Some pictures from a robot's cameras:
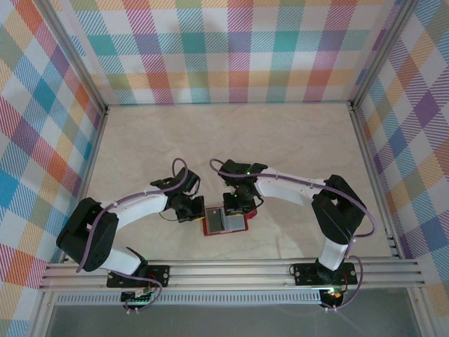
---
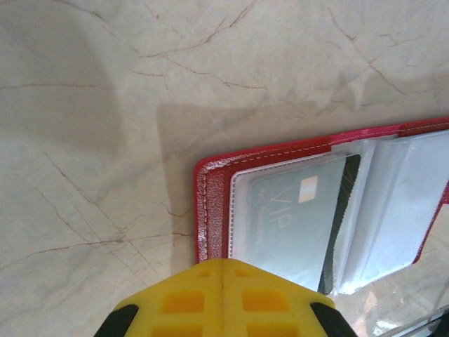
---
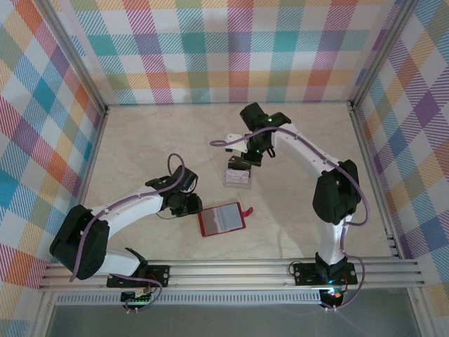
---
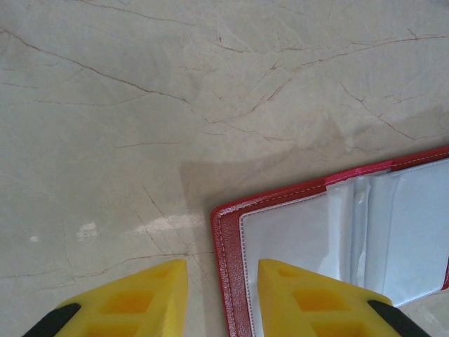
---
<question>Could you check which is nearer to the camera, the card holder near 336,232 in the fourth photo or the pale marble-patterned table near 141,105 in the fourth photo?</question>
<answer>the pale marble-patterned table</answer>
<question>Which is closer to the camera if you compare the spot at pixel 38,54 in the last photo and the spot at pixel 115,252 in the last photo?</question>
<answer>the spot at pixel 38,54 in the last photo</answer>
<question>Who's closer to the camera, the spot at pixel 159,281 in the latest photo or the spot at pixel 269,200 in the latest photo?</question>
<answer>the spot at pixel 159,281 in the latest photo</answer>
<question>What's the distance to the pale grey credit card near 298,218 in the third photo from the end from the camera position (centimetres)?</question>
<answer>11.7 cm</answer>
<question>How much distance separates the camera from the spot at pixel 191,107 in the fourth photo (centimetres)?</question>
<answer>10.7 cm</answer>
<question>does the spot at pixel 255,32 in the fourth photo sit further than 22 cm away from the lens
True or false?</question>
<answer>false</answer>
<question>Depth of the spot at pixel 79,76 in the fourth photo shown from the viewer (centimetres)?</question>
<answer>9.2 cm</answer>
